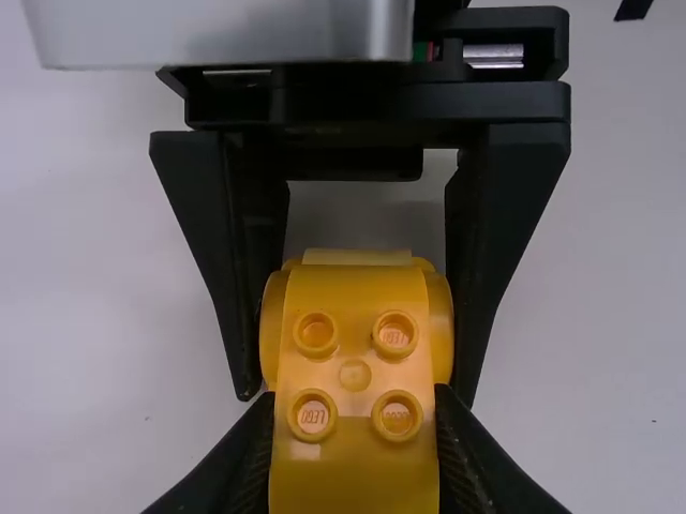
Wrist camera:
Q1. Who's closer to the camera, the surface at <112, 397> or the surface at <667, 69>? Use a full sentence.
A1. Comparing how far the surface at <112, 397> and the surface at <667, 69> are from the camera, the nearer is the surface at <112, 397>.

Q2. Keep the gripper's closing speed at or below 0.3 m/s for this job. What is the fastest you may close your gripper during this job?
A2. You may close it at no more than 0.3 m/s.

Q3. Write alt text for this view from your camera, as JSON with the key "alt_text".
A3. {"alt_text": "Close view of a yellow studded toy piece between black gripper fingers, above a pale surface"}

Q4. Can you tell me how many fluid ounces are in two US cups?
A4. Two US cups hold 16 US fluid ounces.

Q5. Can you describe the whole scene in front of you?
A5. A yellow toy piece with four round studs sits between black gripper fingers. Black mechanical parts and a silvery-grey part are visible at the top. The background is a plain, pale surface.

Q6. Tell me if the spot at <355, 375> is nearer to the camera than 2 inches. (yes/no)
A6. no

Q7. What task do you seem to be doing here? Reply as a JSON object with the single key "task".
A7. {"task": "gripping or handling a yellow toy brick"}

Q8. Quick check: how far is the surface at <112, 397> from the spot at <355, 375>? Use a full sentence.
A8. Measured in 3D, the distance from the surface at <112, 397> to the spot at <355, 375> is 3.9 inches.

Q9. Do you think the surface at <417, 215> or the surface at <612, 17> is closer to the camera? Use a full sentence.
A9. In the depth comparison of the surface at <417, 215> and the surface at <612, 17>, the closer one is the surface at <417, 215>.

